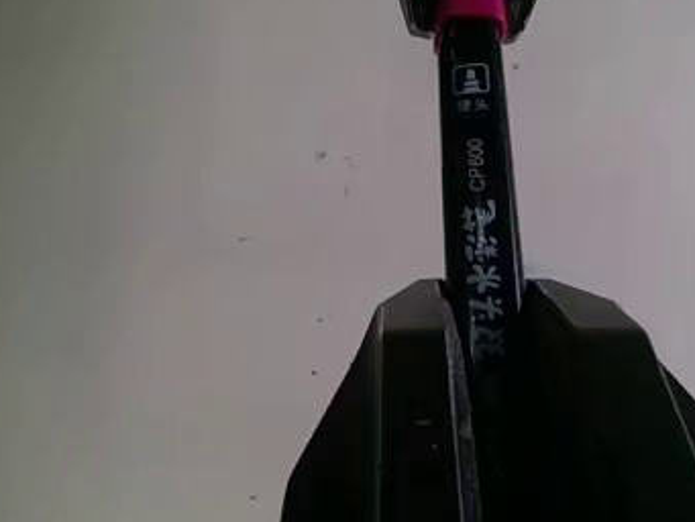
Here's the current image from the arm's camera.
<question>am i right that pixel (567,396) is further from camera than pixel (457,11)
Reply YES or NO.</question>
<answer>NO</answer>
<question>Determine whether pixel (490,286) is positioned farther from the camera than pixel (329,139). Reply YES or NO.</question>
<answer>NO</answer>
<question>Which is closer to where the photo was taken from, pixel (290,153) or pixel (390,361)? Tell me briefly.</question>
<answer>Pixel (390,361).</answer>
